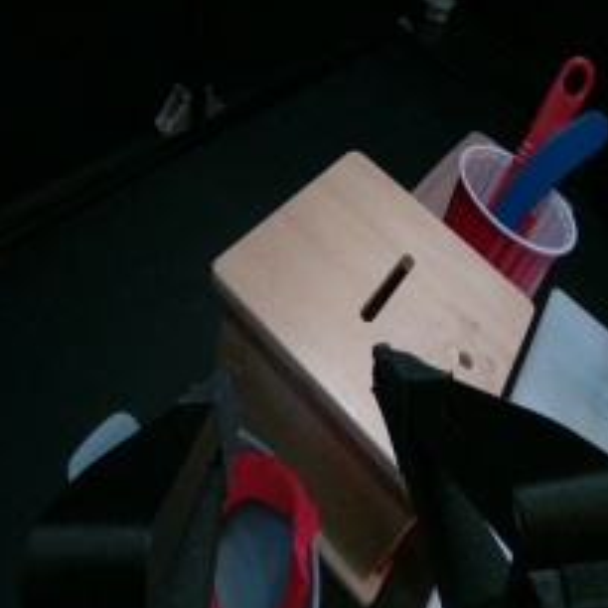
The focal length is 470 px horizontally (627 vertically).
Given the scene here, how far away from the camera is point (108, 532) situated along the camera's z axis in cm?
7.1

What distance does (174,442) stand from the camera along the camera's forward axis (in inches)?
3.73

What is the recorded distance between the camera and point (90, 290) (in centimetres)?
41.0

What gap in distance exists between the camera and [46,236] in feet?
1.42

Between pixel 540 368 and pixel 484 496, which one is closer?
pixel 484 496

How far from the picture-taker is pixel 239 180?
0.52m

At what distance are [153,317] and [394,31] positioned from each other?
580 millimetres

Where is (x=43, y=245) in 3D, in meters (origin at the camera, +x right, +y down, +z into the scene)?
(-0.242, -0.040, 0.426)

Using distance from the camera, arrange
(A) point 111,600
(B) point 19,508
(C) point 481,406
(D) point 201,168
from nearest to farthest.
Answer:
(A) point 111,600 → (C) point 481,406 → (B) point 19,508 → (D) point 201,168

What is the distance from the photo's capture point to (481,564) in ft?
0.35

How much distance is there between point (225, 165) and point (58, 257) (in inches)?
7.63

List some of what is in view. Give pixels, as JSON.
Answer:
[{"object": "red dough ring", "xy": [254, 481]}]

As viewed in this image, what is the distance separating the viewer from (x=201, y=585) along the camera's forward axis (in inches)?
4.12

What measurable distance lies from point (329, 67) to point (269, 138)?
16.6 cm

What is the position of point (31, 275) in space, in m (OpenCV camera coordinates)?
(-0.242, -0.019, 0.407)

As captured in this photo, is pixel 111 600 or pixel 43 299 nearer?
pixel 111 600

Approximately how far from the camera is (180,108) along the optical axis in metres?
0.51

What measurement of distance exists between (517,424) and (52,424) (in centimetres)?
34.6
